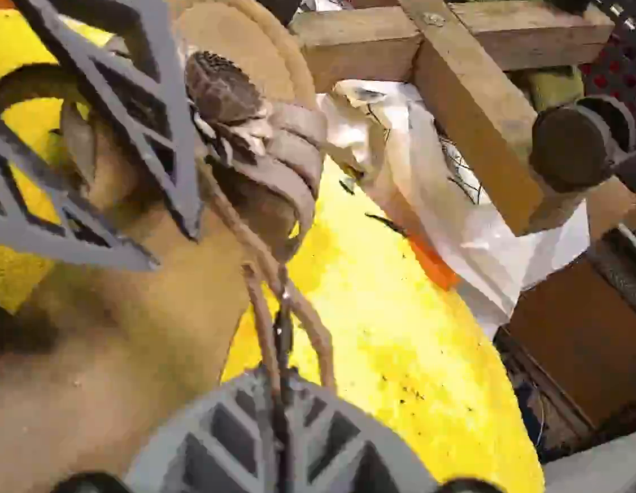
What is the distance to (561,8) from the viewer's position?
1.386ft

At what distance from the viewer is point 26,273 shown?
181mm

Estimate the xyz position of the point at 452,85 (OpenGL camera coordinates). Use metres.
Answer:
(0.088, 0.104, -0.355)

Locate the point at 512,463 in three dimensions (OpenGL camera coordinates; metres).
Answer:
(0.102, -0.113, -0.284)

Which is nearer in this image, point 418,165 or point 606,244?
point 418,165

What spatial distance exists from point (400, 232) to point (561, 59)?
22.5 cm

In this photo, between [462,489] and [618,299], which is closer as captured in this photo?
[462,489]

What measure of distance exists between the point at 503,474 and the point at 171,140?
9.33 inches

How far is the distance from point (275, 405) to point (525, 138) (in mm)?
270

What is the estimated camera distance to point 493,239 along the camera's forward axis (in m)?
0.43

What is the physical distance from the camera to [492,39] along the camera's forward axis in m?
0.40

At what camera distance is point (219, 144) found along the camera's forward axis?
0.592 feet

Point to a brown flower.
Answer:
[223,92]

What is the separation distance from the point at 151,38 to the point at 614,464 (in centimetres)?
115.5

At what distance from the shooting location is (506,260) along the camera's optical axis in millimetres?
431

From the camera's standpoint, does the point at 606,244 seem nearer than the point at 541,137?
No

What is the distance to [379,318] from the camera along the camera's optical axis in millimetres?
273

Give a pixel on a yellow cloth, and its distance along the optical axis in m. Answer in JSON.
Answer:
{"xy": [382, 337], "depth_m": 0.264}

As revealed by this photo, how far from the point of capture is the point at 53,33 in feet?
0.33
